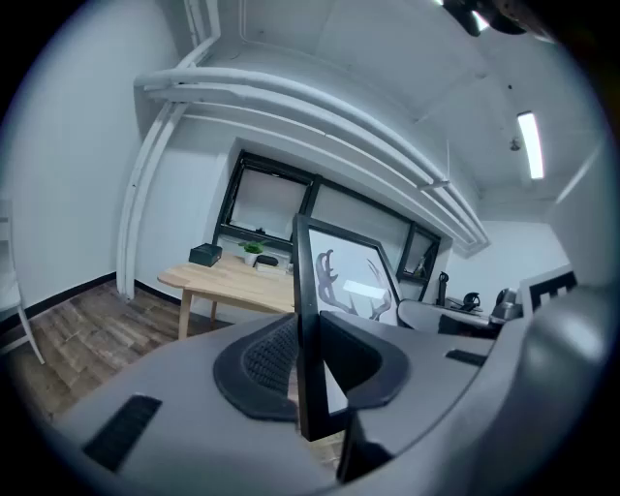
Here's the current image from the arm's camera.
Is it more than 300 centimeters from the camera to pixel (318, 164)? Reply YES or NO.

NO.

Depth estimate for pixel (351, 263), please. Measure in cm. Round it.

16 centimeters.

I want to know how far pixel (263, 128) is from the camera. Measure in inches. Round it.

45 inches.

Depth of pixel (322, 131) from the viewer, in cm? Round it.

105 centimeters.

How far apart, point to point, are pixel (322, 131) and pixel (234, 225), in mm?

1339 millimeters.

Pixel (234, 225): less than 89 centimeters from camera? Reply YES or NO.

NO.

